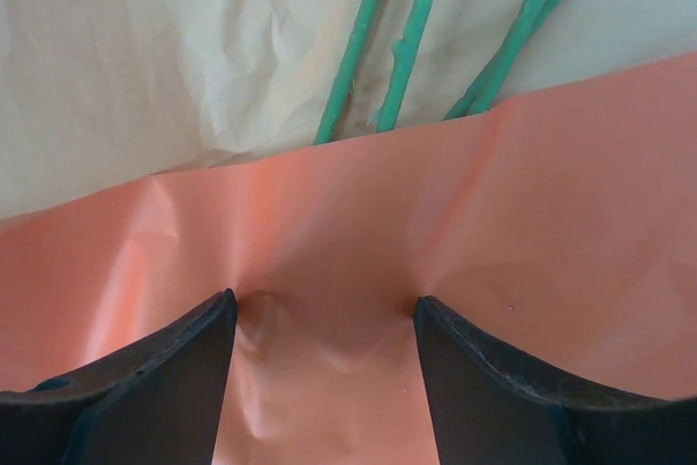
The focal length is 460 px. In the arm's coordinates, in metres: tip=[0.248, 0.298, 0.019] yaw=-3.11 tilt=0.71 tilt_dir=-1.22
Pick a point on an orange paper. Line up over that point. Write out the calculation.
Orange paper: at (539, 214)
Spot straight below the gripper: (327, 302)
Error right in the image ≈ 0.064 m
Error up in the image ≈ 0.031 m
Image right, in the arm's axes = (cos(yaw), sin(yaw)) = (cos(-3.11), sin(-3.11)) = (-1.000, -0.032)
Image up, in the arm's axes = (-sin(yaw), cos(yaw)) = (0.032, -1.000)
Move = error right × image right + error up × image up = 0.064 × (-1.000, -0.032) + 0.031 × (0.032, -1.000) = (-0.063, -0.033) m
Target = tip + move = (0.248, 0.298) + (-0.063, -0.033) = (0.185, 0.265) m
Length of the move = √((-0.063)² + (-0.033)²) = 0.071 m
Lined up before moving (within 0.02 m)? 0.071 ≥ 0.02, so no
